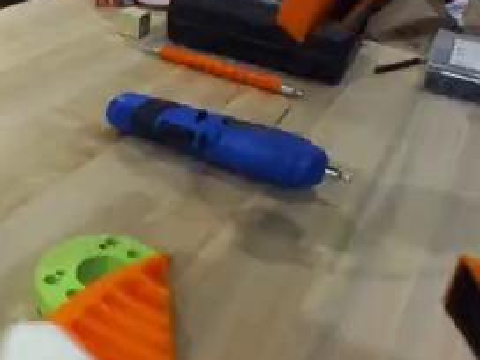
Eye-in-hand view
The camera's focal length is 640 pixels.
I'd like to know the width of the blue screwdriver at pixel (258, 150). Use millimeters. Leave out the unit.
44
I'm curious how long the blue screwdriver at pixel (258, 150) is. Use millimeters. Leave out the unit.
231
